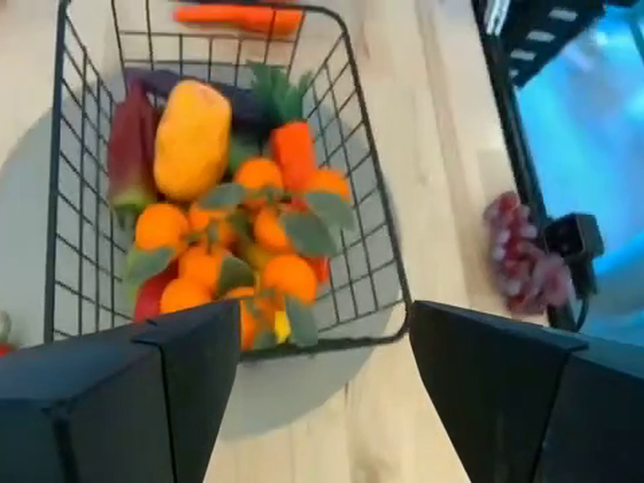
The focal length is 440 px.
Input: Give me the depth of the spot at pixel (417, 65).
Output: The camera is 0.565 m from the spot at pixel (417, 65).
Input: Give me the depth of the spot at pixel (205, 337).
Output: The camera is 0.080 m from the spot at pixel (205, 337).
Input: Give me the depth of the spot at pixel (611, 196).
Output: The camera is 1.633 m from the spot at pixel (611, 196).
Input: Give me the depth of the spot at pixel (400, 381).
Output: The camera is 0.404 m from the spot at pixel (400, 381).
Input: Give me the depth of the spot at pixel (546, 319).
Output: The camera is 0.476 m from the spot at pixel (546, 319).
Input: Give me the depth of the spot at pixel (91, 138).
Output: The camera is 0.398 m from the spot at pixel (91, 138).
